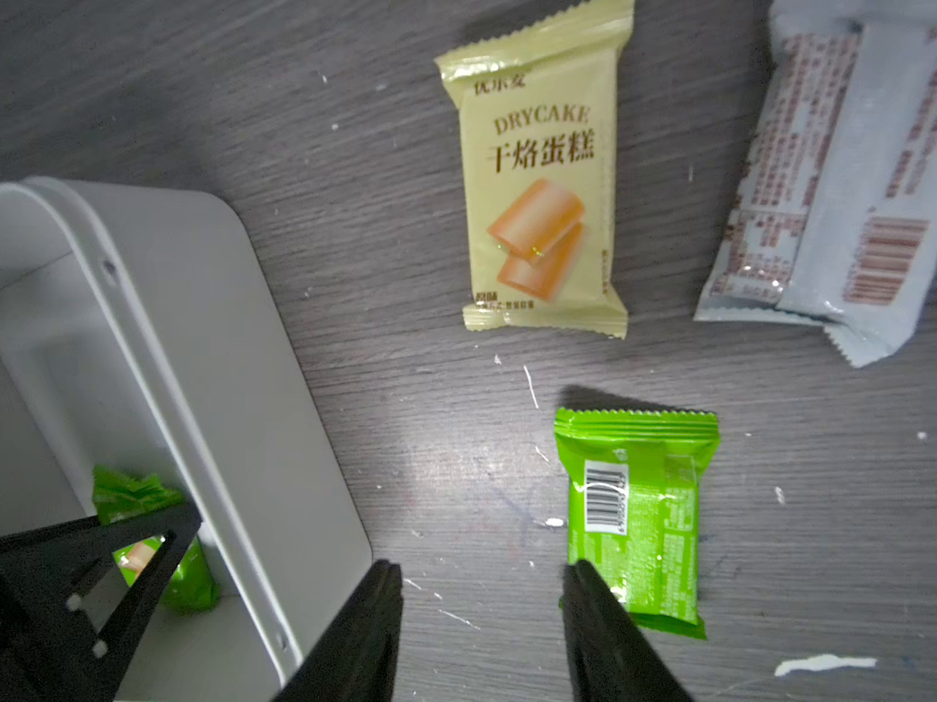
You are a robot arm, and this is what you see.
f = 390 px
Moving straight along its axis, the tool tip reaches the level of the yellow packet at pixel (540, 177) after 2.5 in.
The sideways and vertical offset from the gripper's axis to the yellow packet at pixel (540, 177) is 0.5 in right and 3.1 in up.
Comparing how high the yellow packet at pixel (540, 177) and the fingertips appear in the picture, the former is higher.
